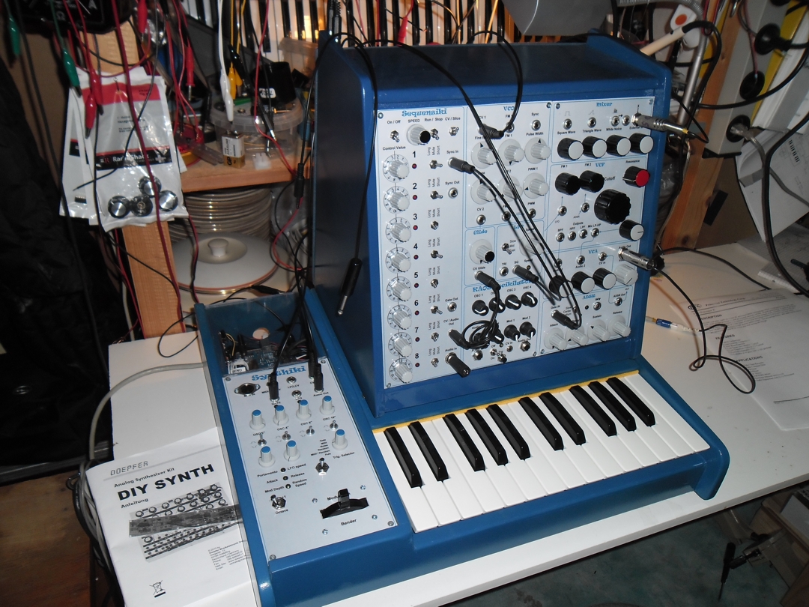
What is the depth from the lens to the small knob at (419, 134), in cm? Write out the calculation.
Edges: (406, 134), (431, 134)
True size parallel to the image plane ≈ 2.2 cm
Apparent size = 431 − 406 = 25 px
Focal length ≈ 630 px
Distance from the camera = focal length × true size / apparent size = 630 × 2.2 / 25 = 55.4 cm
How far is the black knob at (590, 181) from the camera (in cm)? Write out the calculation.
Edges: (579, 179), (604, 179)
True size parallel to the image plane ≈ 2.7 cm
Apparent size = 604 − 579 = 25 px
Distance from the camera = focal length × true size / apparent size = 630 × 2.7 / 25 = 68.0 cm
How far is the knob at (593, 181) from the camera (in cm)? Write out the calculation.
Edges: (579, 179), (604, 179)
True size parallel to the image plane ≈ 2.7 cm
Apparent size = 604 − 579 = 25 px
Distance from the camera = focal length × true size / apparent size = 630 × 2.7 / 25 = 68.0 cm
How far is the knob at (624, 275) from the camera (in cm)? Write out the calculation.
Edges: (614, 269), (637, 279)
True size parallel to the image plane ≈ 3.0 cm
Apparent size = √((637 − 614)² + (279 − 269)²) = 25 px
Distance from the camera = focal length × true size / apparent size = 630 × 3.0 / 25 = 75.6 cm
